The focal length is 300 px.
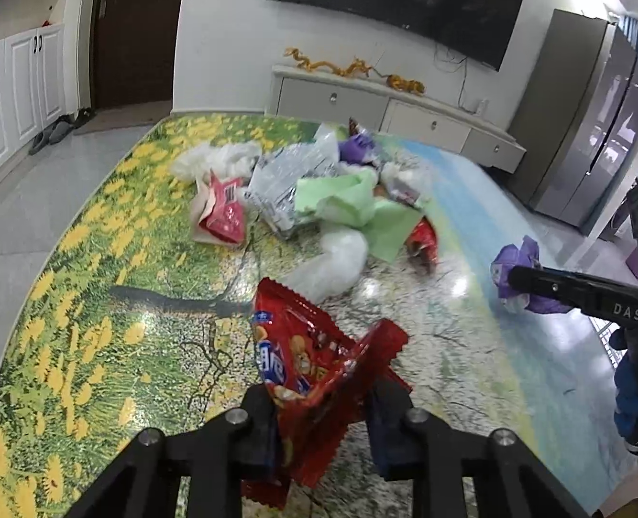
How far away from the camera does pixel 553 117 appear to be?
1.399m

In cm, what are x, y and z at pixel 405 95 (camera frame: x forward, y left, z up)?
(142.7, -47.7, 93.3)

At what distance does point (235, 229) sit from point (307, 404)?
0.531 ft

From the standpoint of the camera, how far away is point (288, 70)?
1.266 metres

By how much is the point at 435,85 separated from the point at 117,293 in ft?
6.860

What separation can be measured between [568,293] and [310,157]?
0.230 meters

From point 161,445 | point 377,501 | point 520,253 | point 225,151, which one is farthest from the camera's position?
point 225,151

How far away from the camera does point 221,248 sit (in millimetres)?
215

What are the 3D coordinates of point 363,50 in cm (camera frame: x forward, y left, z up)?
(142.4, -25.0, 126.1)

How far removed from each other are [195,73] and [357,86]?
958mm

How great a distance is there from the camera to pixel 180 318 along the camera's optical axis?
0.544ft

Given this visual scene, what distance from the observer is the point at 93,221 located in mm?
211

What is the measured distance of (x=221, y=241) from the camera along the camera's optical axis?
0.214 metres

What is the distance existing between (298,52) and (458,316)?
5.285ft

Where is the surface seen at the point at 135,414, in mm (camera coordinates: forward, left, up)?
(116, 98, -79)

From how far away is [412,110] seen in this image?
1475 millimetres

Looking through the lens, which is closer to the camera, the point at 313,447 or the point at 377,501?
the point at 313,447

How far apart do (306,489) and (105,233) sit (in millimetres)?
243

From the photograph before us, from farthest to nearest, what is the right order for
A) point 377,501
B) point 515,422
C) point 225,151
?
point 225,151 → point 515,422 → point 377,501

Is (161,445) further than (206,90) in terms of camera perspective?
No

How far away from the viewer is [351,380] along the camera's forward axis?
8.6 centimetres

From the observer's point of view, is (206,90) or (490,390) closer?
(490,390)

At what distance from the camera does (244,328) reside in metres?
0.171
